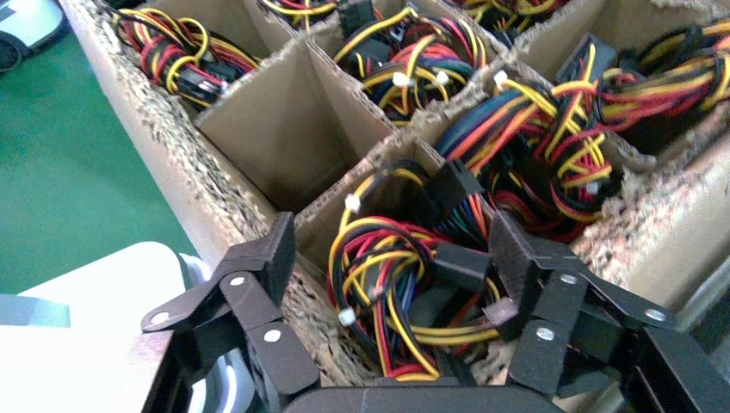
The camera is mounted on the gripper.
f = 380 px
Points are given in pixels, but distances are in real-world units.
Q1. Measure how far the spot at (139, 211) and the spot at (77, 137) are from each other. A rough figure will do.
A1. 389 mm

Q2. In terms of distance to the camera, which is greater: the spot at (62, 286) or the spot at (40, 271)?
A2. the spot at (40, 271)

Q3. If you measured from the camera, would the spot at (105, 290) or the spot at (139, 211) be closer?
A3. the spot at (105, 290)

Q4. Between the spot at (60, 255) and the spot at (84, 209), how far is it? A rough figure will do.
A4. 147 mm

